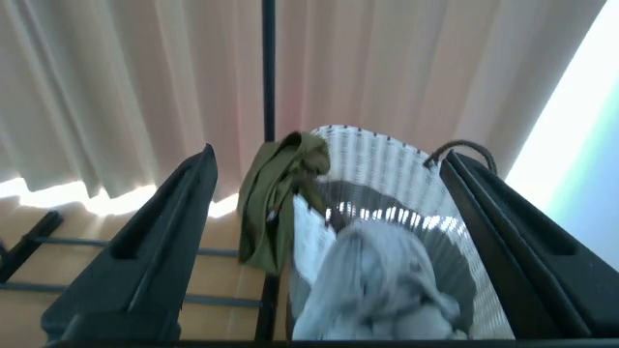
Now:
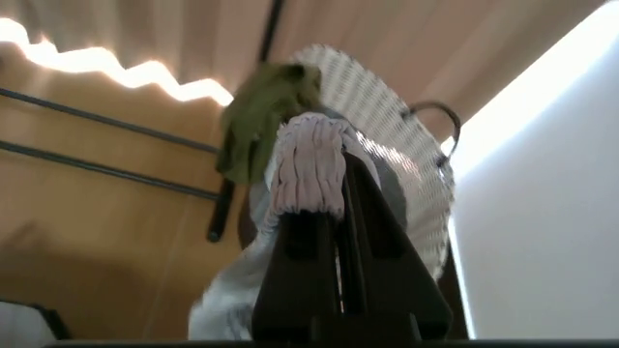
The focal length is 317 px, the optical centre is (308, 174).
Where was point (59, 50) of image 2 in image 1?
[111, 196]
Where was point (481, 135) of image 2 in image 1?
[531, 174]
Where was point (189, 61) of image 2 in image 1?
[219, 178]
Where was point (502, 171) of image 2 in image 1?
[573, 204]
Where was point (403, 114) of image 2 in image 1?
[426, 164]
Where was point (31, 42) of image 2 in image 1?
[90, 196]
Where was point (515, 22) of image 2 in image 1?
[514, 59]
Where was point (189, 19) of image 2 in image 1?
[214, 143]
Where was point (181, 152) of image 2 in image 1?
[220, 264]
